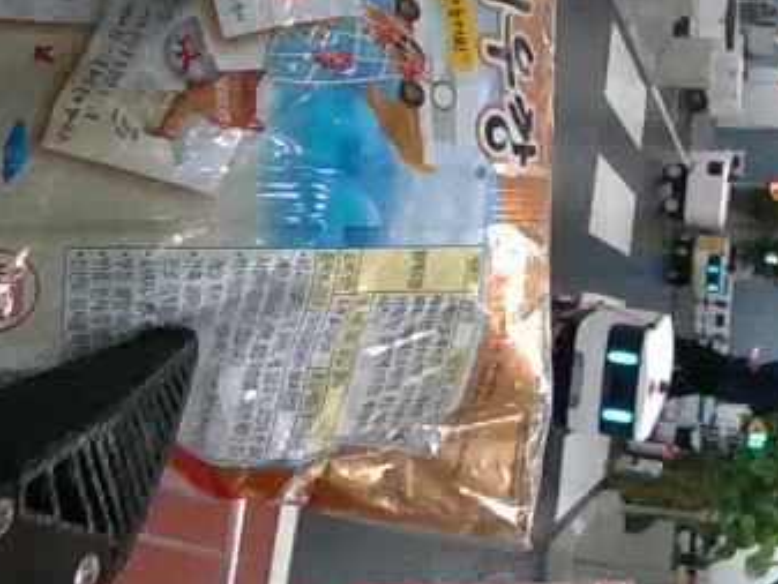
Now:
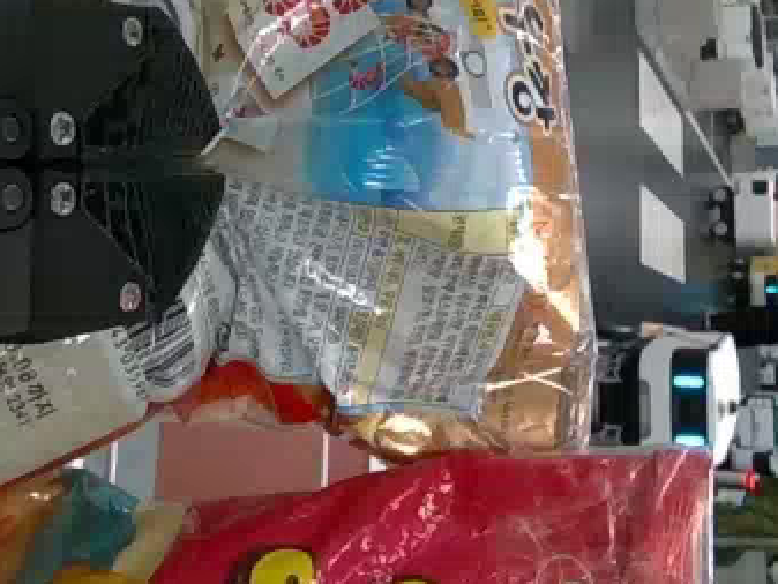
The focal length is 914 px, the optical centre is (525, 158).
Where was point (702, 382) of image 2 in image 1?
[636, 359]
